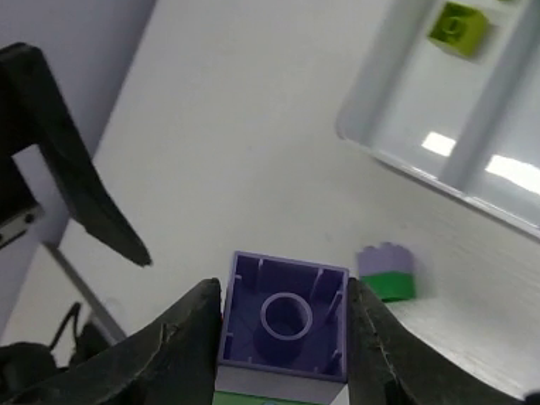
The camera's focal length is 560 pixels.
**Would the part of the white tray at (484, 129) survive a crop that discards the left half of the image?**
yes

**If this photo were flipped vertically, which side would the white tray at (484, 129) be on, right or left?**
right

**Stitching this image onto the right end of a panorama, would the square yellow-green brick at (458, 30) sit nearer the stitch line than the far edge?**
no

